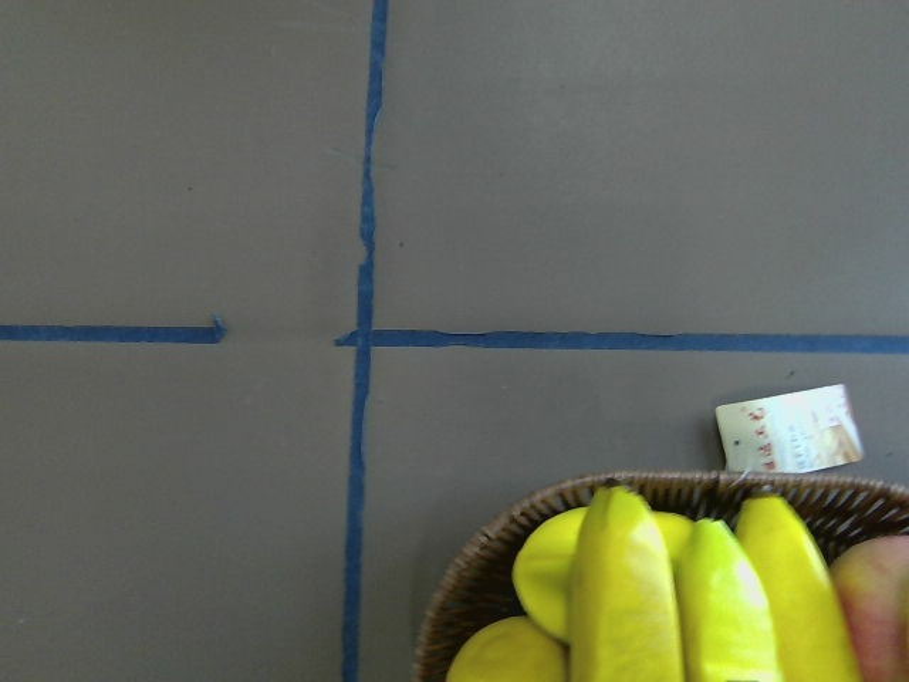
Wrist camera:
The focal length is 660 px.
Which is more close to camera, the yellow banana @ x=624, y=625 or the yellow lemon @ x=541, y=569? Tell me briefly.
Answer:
The yellow banana is in front.
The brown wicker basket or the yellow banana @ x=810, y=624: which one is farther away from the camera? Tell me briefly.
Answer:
The brown wicker basket lies farther out.
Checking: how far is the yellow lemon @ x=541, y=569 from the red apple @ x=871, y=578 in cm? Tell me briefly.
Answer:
Roughly 14.1 centimeters in a straight line.
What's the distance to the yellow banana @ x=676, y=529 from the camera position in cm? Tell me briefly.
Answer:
That's 31.4 centimeters.
